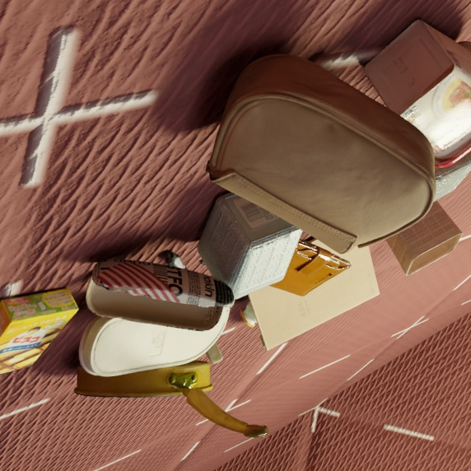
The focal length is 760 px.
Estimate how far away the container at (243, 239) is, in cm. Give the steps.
Edges: (202, 228), (286, 272)
True span ≈ 11.2 cm
Apparent span = sqrt((286 - 202)^2 + (272 - 228)^2) = 95 px
Depth = focal length * true span / apparent span = 760 * 11.2 / 95 = 89.6 cm
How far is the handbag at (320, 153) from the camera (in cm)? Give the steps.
Edges: (227, 98), (429, 209)
True span ≈ 21.1 cm
Apparent span = sqrt((429 - 227)^2 + (209 - 98)^2) = 230 px
Depth = focal length * true span / apparent span = 760 * 21.1 / 230 = 69.7 cm
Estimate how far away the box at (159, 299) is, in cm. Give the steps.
Edges: (89, 283), (231, 305)
True span ≈ 16.4 cm
Apparent span = sqrt((231 - 89)^2 + (305 - 283)^2) = 144 px
Depth = focal length * true span / apparent span = 760 * 16.4 / 144 = 86.6 cm
